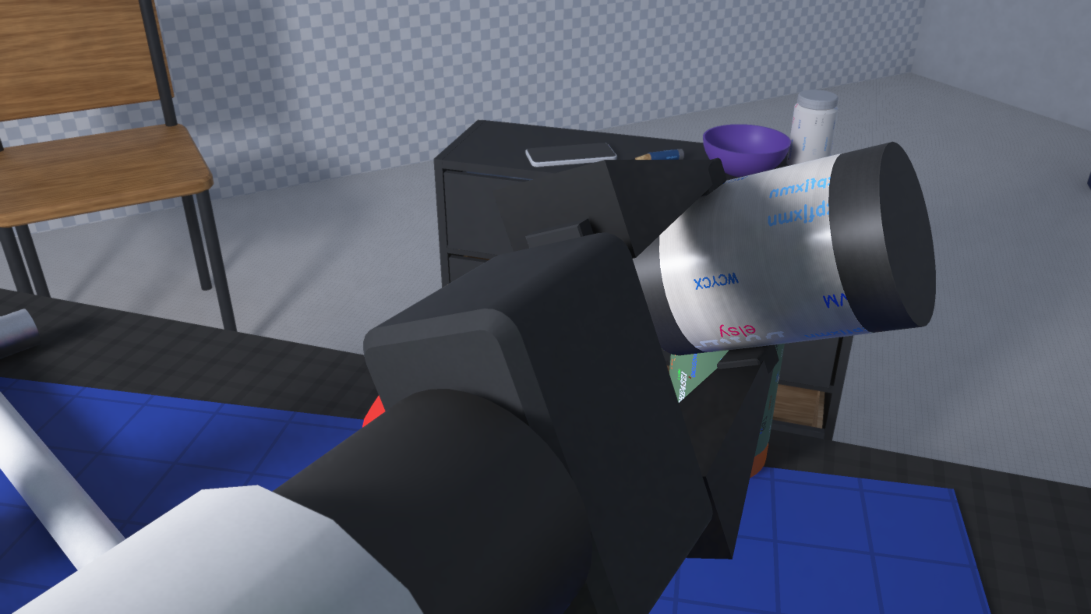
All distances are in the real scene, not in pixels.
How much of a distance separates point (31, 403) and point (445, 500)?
0.519 meters

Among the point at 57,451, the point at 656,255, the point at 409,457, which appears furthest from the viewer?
the point at 57,451

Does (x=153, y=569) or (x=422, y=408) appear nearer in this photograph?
(x=153, y=569)

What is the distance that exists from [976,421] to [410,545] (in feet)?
6.755

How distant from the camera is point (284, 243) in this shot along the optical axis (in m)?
2.699

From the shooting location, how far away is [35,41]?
2017 mm

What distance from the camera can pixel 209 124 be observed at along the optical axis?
2853mm

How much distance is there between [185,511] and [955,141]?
373.3 centimetres

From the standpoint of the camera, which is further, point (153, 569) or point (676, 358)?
point (676, 358)

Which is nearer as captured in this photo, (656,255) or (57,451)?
(656,255)

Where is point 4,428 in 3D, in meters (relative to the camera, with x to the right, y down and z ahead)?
(-0.305, 0.069, 0.513)

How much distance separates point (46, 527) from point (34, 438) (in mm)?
70

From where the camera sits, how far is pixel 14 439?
1.657 ft

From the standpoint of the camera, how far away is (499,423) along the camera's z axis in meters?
0.178

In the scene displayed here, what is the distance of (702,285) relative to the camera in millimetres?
296

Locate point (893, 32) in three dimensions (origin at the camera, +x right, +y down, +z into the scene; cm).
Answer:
(155.7, -122.9, 407.0)

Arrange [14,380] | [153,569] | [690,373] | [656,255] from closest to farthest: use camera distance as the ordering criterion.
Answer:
[153,569] < [656,255] < [690,373] < [14,380]

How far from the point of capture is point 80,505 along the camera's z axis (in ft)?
1.510

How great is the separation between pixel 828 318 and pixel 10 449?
445 mm

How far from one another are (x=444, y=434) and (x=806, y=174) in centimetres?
16.4

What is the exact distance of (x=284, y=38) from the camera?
2843 millimetres

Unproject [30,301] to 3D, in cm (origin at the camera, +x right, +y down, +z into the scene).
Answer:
(-39.0, -0.4, 69.0)

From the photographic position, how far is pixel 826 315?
281mm
